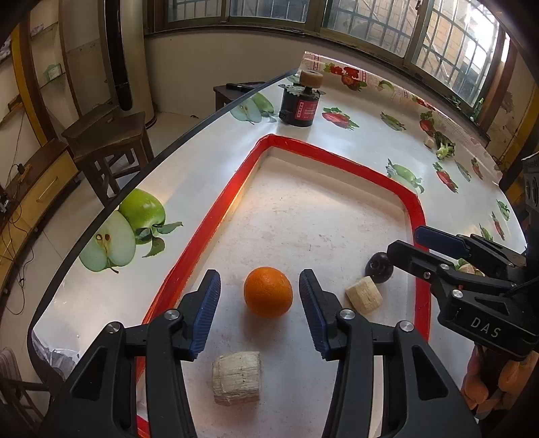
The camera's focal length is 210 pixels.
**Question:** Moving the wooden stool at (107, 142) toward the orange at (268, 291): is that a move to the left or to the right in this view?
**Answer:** right

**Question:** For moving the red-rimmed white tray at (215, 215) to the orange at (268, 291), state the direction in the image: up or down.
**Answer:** down

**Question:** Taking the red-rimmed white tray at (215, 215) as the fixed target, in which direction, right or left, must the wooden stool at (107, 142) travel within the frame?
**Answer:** right

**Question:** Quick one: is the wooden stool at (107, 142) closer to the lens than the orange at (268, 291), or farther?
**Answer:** farther

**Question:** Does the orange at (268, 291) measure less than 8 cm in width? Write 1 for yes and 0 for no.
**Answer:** 1

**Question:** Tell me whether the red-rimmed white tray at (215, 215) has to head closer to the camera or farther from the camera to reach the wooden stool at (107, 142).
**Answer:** farther

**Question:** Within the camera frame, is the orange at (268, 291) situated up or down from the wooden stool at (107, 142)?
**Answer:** down

